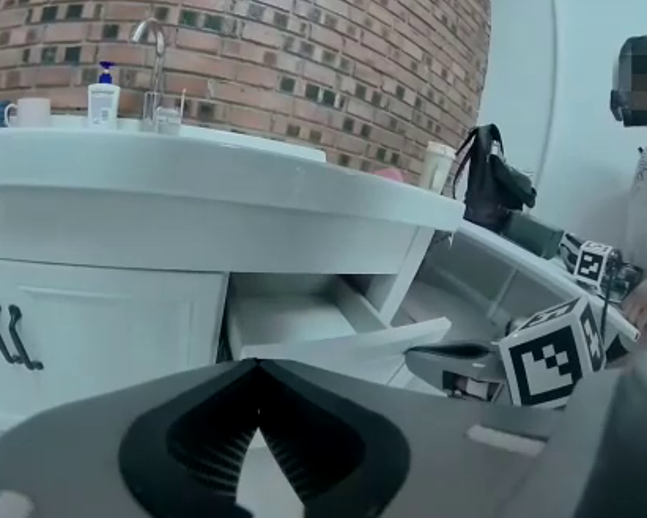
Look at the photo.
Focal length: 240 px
### Is it the drawer @ (307, 321) or point (266, 221) that's closer to the camera?
A. the drawer @ (307, 321)
B. point (266, 221)
B. point (266, 221)

### What's the depth of point (373, 345) in this frame?
A. 39.5cm
B. 15.6cm
C. 9.8cm
D. 24.8cm
D. 24.8cm

### Who is nearer to the camera, point (164, 175) or point (177, 115)?
A. point (164, 175)
B. point (177, 115)
A. point (164, 175)

### Is point (38, 276) or point (377, 167) the nearer one?
A. point (38, 276)
B. point (377, 167)
A. point (38, 276)

### Give me the depth of point (350, 101).
A. 286.1cm
B. 72.7cm
C. 567.5cm
D. 144.3cm
B. 72.7cm

### Estimate the real-world distance between point (266, 221) and point (38, 276).
A. 27.4cm
B. 13.8cm
C. 9.7cm
D. 19.4cm
A. 27.4cm

